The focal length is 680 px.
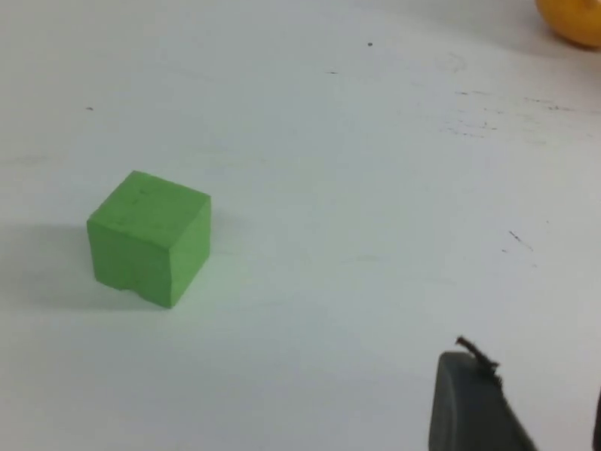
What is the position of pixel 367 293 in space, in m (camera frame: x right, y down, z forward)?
(0.028, 0.029, 0.286)

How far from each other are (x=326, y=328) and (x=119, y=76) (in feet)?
0.662

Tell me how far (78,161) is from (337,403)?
0.564 ft

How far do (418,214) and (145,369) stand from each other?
151 mm

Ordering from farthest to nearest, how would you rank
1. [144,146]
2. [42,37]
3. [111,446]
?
[42,37] → [144,146] → [111,446]

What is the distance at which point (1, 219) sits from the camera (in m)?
0.290

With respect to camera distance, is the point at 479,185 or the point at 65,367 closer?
the point at 65,367

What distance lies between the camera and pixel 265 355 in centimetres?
25.6

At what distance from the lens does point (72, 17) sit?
1.389 ft

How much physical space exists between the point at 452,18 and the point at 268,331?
0.315m

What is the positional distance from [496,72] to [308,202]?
186 millimetres

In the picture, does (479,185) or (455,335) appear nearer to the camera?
(455,335)

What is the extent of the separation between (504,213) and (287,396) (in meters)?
0.154

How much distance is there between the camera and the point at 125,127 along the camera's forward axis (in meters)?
0.349

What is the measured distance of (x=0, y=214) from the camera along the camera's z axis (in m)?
0.292

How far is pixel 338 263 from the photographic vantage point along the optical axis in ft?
0.972

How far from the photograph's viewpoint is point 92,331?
254 millimetres

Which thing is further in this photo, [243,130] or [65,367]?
[243,130]

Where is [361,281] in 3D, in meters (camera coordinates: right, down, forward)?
(0.026, 0.024, 0.290)

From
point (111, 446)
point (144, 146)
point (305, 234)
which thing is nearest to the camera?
point (111, 446)

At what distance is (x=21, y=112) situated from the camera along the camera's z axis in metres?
0.347

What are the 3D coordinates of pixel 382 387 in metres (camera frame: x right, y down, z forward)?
(0.030, 0.060, 0.253)

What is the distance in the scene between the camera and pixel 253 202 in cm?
31.9
